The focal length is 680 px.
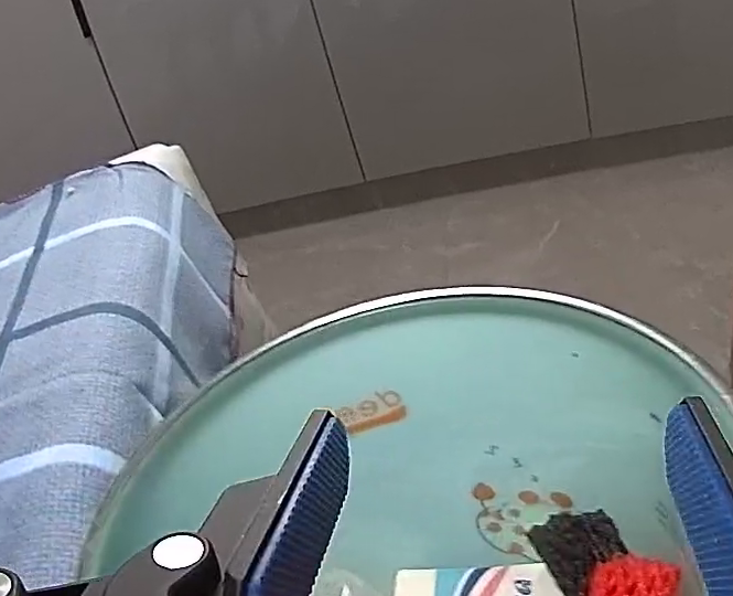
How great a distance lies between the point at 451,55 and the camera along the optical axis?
1.085 m

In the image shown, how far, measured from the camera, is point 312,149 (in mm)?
1225

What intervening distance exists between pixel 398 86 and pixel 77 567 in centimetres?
104.0

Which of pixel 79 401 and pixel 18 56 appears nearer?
pixel 79 401

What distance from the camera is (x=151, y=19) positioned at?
1.092 meters

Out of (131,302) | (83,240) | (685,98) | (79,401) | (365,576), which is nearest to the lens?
(79,401)

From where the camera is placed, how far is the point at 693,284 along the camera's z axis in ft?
2.994

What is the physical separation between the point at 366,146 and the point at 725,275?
2.157ft

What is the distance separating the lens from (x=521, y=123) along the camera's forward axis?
114.9 cm

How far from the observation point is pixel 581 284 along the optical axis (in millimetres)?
992

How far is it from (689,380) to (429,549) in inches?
7.41

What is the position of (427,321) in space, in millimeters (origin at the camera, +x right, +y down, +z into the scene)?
(24, 9, 271)

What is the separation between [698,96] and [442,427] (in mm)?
1030

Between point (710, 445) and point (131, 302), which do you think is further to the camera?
point (131, 302)

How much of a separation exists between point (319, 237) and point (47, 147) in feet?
1.984

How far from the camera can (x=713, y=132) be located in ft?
3.642

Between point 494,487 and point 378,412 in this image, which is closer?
point 378,412

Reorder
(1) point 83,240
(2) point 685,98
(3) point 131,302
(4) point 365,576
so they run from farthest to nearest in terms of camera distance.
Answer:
1. (2) point 685,98
2. (1) point 83,240
3. (3) point 131,302
4. (4) point 365,576

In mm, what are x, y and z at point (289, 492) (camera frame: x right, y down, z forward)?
(-12, 29, 98)

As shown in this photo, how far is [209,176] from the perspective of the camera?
1.282 metres

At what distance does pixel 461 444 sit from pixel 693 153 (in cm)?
107.1

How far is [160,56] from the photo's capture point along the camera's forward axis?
113.7cm

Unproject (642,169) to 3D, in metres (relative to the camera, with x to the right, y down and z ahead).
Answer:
(0.505, -0.237, 1.169)
